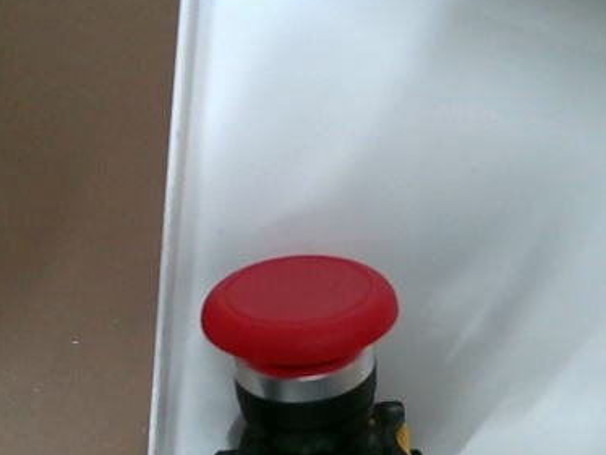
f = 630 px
Operator: Estimate how far the red cap @ (302,314) lies from the surface at (211,72) in the physical scene. (Unit: centimetres)
Robot: 5.2 cm
